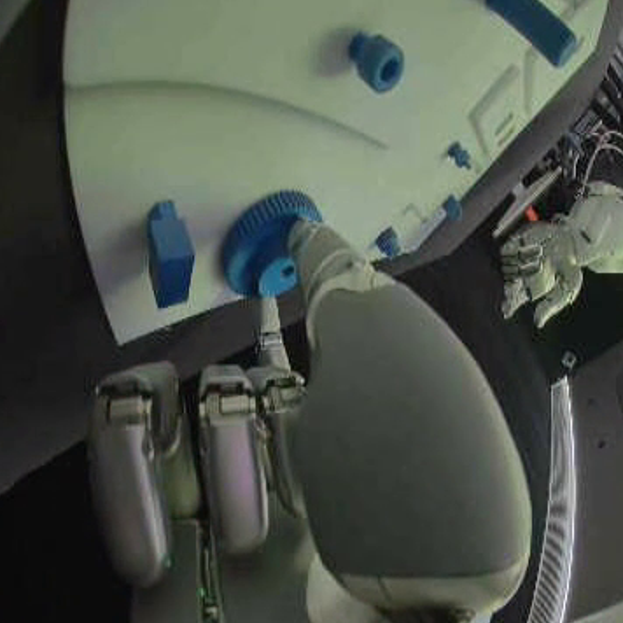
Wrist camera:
distance from camera to the spot at 128,293? (Unit: mm) Roughly is fine. Tell me briefly.
I'd say 100 mm.
From where this photo was taken, how far away is the spot at 196,163? (Unit: mm) Roughly is fine. Tell me briefly.
80 mm or so.
Out of the spot at 454,102 and the spot at 196,144, which is closer in? Tell me briefly.
The spot at 196,144.
Which is at a greater distance from the camera, the spot at 231,161 or the spot at 132,336? Tell me briefly.
The spot at 132,336 lies farther out.
distance camera the spot at 142,335
(Unit: mm) Roughly is fine. Tell me briefly.
133 mm from the camera.
Measure the spot at 128,293 to the spot at 142,335, straight line. (Unit: mm) Roughly is fine. Tell me briefly.
approx 43 mm
